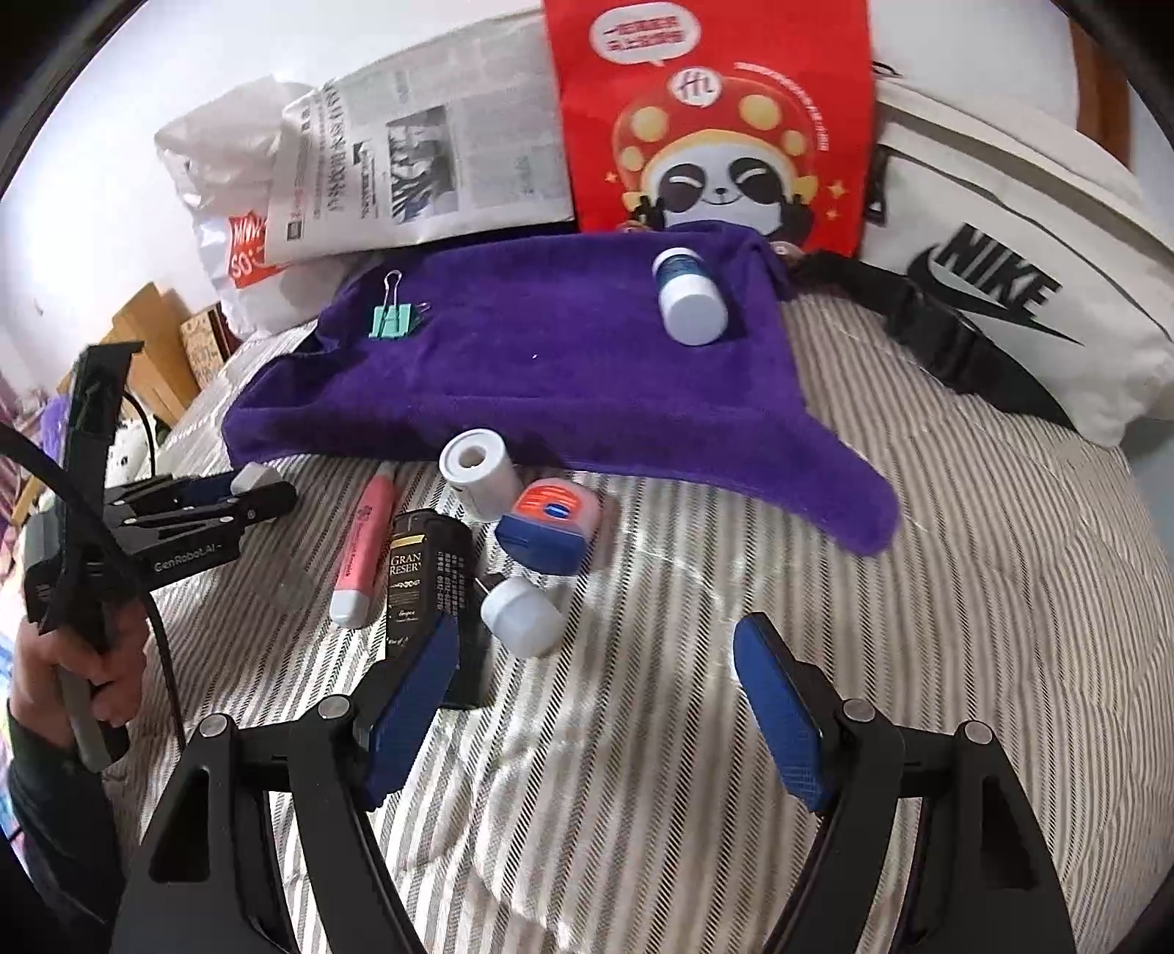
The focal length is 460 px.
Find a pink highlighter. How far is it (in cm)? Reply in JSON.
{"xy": [373, 514], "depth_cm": 19.4}
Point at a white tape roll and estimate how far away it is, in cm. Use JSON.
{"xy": [475, 461], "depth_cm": 18.8}
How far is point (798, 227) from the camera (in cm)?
27.2
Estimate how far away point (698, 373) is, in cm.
23.1
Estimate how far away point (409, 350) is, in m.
0.290
